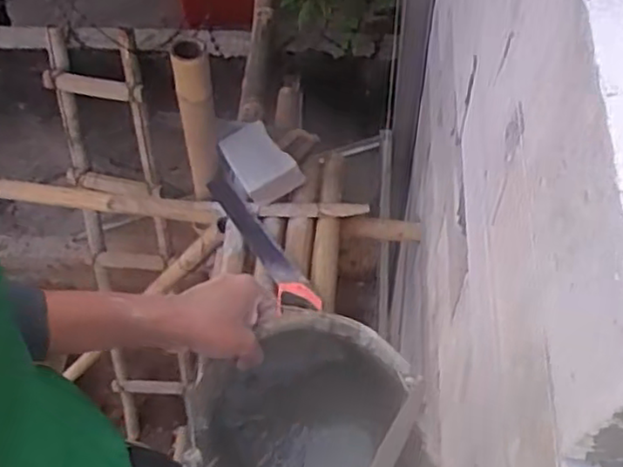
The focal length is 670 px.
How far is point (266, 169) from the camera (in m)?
1.833
